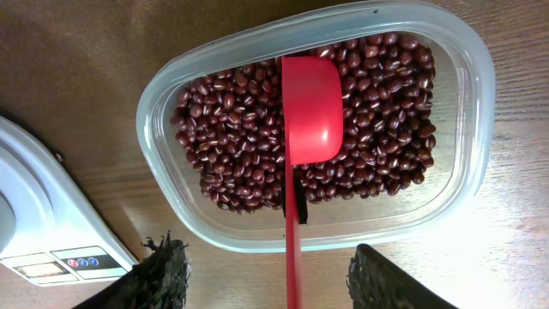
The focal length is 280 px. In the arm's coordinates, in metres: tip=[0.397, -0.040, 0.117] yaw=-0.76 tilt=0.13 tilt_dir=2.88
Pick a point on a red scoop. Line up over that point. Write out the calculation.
Red scoop: pixel (311, 85)
Going straight down, the gripper lands at: (288, 152)
Gap right in the image ≈ 0.011 m
Gap up in the image ≈ 0.044 m
Image right, in the arm's axes = (cos(yaw), sin(yaw)) = (cos(-0.76), sin(-0.76)) = (0.725, -0.689)
Image up, in the arm's axes = (-sin(yaw), cos(yaw)) = (0.689, 0.725)
Move = gap right × image right + gap up × image up = 0.011 × (0.725, -0.689) + 0.044 × (0.689, 0.725) = (0.038, 0.024) m
Target = tip + move = (0.397, -0.040) + (0.038, 0.024) = (0.435, -0.016) m
Distance to move = √(0.038² + 0.024²) = 0.045 m
Lined up to begin with (within 0.02 m)? 0.045 ≥ 0.02, so no
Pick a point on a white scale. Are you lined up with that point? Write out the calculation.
White scale: pixel (62, 249)
Going straight down, the gripper lands at: (288, 152)
Gap right in the image ≈ -0.230 m
Gap up in the image ≈ -0.146 m
Image right, in the arm's axes = (cos(yaw), sin(yaw)) = (cos(-0.76), sin(-0.76)) = (0.725, -0.689)
Image up, in the arm's axes = (-sin(yaw), cos(yaw)) = (0.689, 0.725)
Move = gap right × image right + gap up × image up = -0.230 × (0.725, -0.689) + (-0.146) × (0.689, 0.725) = (-0.267, 0.053) m
Target = tip + move = (0.397, -0.040) + (-0.267, 0.053) = (0.130, 0.013) m
Distance to move = √((-0.267)² + 0.053²) = 0.272 m
Lined up (within 0.02 m)? 0.272 ≥ 0.02, so no
